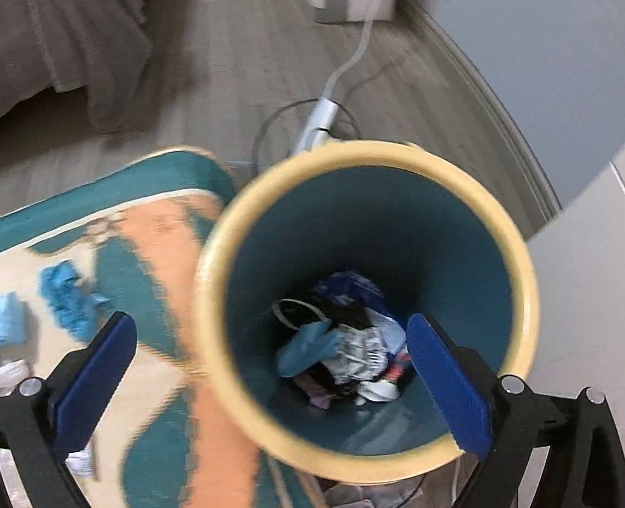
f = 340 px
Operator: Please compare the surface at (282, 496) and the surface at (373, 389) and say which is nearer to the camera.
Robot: The surface at (282, 496).
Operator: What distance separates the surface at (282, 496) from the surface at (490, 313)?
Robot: Approximately 227 millimeters.
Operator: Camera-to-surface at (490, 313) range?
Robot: Approximately 263 millimeters.
